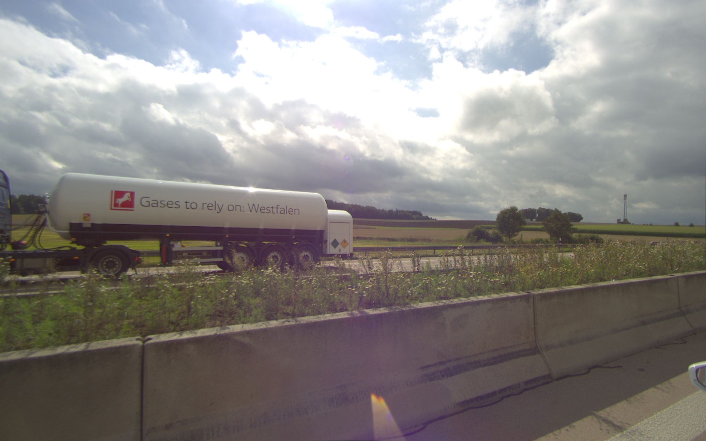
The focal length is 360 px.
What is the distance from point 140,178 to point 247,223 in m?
3.91

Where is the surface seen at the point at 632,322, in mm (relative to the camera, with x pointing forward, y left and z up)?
(4718, -3611, -1240)

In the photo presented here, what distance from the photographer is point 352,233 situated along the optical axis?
1630 cm

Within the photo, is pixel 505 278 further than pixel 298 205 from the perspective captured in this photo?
No

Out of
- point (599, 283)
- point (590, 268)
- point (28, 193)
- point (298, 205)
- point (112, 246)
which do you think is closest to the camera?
point (599, 283)

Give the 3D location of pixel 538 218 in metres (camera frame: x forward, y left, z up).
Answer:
(73.31, -37.04, 0.89)

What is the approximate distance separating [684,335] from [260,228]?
40.7 feet

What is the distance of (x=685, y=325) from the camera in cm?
537

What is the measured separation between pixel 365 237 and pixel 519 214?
63.3 metres

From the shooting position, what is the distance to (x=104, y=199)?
1265 centimetres

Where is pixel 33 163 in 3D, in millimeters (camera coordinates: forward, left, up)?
(10658, 9479, 1694)

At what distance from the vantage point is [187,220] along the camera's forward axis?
509 inches

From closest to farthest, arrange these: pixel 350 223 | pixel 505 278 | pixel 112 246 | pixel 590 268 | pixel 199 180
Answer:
pixel 505 278, pixel 590 268, pixel 112 246, pixel 199 180, pixel 350 223

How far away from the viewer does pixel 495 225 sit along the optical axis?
243ft

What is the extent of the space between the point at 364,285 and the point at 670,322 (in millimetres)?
4937

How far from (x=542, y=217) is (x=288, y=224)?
70.9m

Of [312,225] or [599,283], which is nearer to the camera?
[599,283]

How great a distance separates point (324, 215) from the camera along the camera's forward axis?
51.0 ft

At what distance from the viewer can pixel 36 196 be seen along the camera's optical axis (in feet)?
34.8

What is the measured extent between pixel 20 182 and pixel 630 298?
1467cm

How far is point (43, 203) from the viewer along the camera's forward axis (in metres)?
10.7

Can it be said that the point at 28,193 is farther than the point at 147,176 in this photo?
No

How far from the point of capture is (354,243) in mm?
16162
